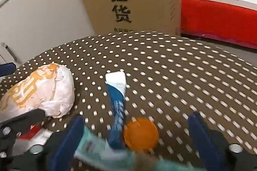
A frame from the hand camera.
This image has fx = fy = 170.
Operator: How wide do my fingers need to spread to hold the orange cap @ (x=141, y=133)? Measure in centimeters.
Robot: Around 3.2cm, I'd say.
Operator: How far apart, point to point, are the orange cap @ (x=141, y=133) and the blue tube @ (x=117, y=115)? Measure in centimeters.
Robot: Just about 3.0cm.
Operator: How much distance separates the camera from the orange cap @ (x=141, y=133)? Measure in centimeters.
Robot: It's roughly 13.9cm from the lens.
Operator: What depth would a depth sensor at the camera report for the blue tube @ (x=117, y=115)? Measure in centimeters.
Robot: Roughly 15.6cm.
